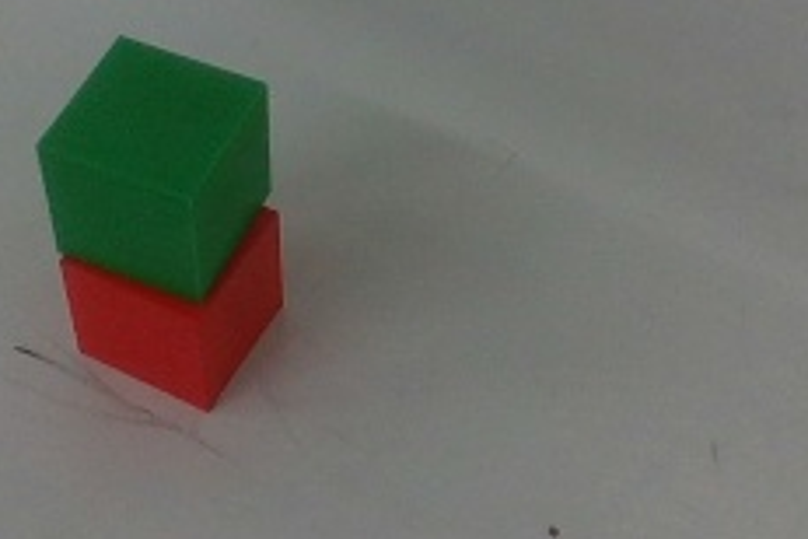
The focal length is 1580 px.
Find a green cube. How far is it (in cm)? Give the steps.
Pixel: (159, 138)
Edge pixels: (47, 131), (259, 202)
Size in pixels = sqrt((259 - 47)^2 + (202 - 131)^2) = 224 px
Physical size: about 7.0 cm
Depth = focal length * physical size / size in pixels = 1580 * 7.0 / 224 = 49.4 cm
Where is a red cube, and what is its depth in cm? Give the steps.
Pixel: (166, 337)
Edge pixels: (80, 348), (280, 296)
Size in pixels = sqrt((280 - 80)^2 + (348 - 296)^2) = 207 px
Physical size: about 6.8 cm
Depth = focal length * physical size / size in pixels = 1580 * 6.8 / 207 = 51.9 cm
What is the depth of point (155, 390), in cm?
52.0
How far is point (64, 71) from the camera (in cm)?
60.4
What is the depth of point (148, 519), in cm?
48.9
